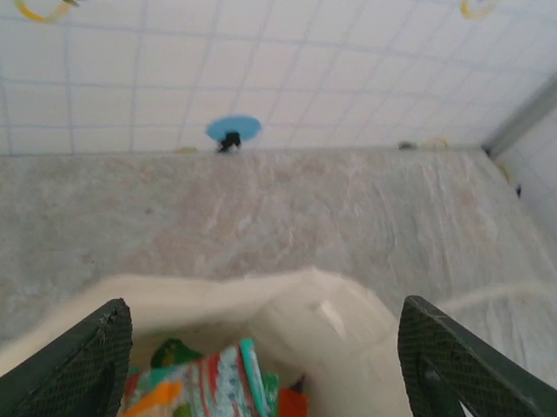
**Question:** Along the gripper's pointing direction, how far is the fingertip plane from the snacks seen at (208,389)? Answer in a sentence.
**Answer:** The forward offset of the snacks seen at (208,389) from the gripper's fingertips along the gripper's axis is 0.08 m.

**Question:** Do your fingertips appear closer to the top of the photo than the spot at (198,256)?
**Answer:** No.

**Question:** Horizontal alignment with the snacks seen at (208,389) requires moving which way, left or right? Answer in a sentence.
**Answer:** To bring the tool in line with the snacks seen at (208,389), nudge it left.

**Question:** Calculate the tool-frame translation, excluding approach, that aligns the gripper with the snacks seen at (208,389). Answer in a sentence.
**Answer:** The sideways and vertical offset from the gripper's axis to the snacks seen at (208,389) is 0.03 m to the left and 0.15 m down.

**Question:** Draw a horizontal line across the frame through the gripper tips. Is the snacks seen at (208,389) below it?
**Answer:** Yes.

